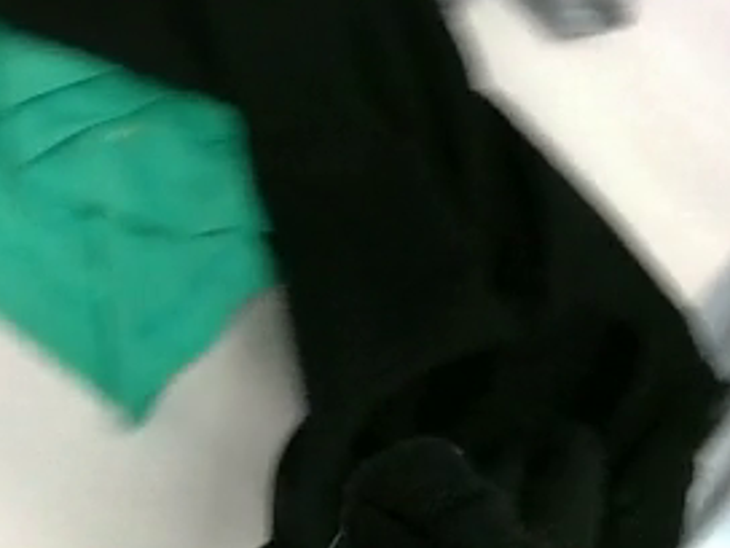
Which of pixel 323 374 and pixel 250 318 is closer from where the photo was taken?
pixel 323 374

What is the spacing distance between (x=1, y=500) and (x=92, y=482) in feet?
0.096

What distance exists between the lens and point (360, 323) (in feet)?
1.129

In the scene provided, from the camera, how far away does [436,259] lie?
1.169 ft

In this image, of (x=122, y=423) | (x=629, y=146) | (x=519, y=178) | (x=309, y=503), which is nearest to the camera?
(x=309, y=503)

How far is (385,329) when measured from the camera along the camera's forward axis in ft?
1.131

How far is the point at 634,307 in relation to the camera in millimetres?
399

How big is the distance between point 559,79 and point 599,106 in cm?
2.0

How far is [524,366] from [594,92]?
130mm

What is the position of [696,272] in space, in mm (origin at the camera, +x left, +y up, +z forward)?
(-135, 0, 425)

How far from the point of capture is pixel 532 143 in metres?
0.400

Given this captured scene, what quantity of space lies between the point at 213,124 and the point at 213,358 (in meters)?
0.082

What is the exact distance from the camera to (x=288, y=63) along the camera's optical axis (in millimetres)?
358

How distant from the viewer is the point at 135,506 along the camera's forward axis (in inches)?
13.65

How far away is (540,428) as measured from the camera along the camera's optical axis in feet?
1.200

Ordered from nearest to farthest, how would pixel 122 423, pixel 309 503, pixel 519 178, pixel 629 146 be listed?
pixel 309 503 → pixel 122 423 → pixel 519 178 → pixel 629 146

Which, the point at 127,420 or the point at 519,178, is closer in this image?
the point at 127,420

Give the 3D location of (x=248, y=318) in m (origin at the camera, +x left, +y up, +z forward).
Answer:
(0.041, -0.016, 0.375)

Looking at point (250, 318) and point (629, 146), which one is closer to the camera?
point (250, 318)

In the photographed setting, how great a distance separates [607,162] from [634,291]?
59mm

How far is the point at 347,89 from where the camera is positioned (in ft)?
1.181

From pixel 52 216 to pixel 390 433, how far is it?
0.138 m

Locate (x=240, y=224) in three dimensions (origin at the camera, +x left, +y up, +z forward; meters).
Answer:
(0.043, 0.016, 0.371)
